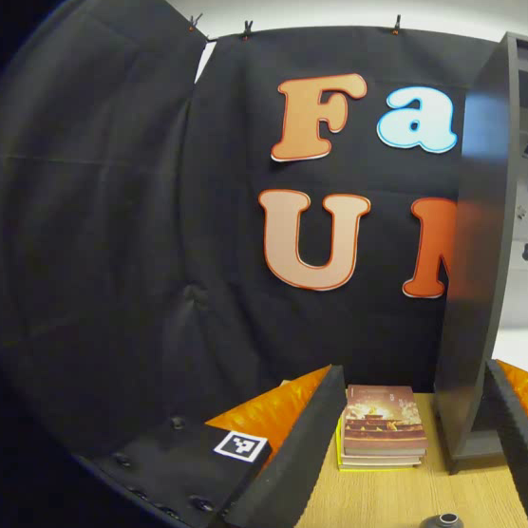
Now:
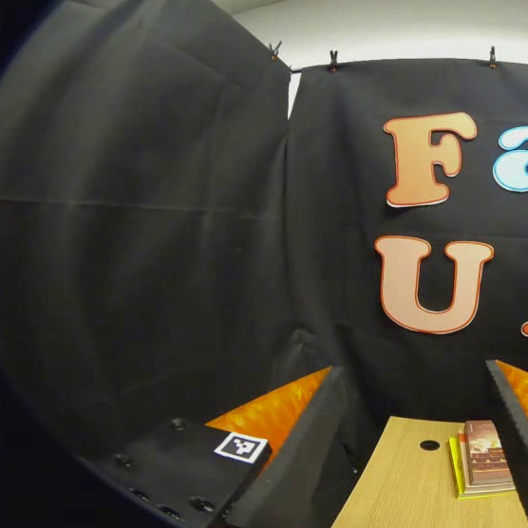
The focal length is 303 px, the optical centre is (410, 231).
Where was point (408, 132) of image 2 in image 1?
[300, 92]
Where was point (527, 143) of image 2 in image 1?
[415, 103]
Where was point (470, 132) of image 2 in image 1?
[359, 91]
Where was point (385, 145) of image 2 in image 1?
[277, 104]
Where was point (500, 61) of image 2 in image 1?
[404, 28]
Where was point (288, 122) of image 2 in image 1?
[194, 86]
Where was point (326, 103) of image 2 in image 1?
[232, 68]
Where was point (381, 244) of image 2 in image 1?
[264, 197]
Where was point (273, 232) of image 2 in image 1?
[168, 188]
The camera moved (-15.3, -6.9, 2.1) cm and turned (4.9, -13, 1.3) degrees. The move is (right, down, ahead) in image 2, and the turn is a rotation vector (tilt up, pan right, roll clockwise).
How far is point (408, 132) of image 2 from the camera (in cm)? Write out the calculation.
Match in image 1: (300, 92)
Lens distortion: too large to triangulate
Depth by eye: about 88.1 cm
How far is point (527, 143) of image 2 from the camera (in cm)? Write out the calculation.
Match in image 1: (415, 103)
Lens distortion: too large to triangulate
Depth by eye: about 84.5 cm
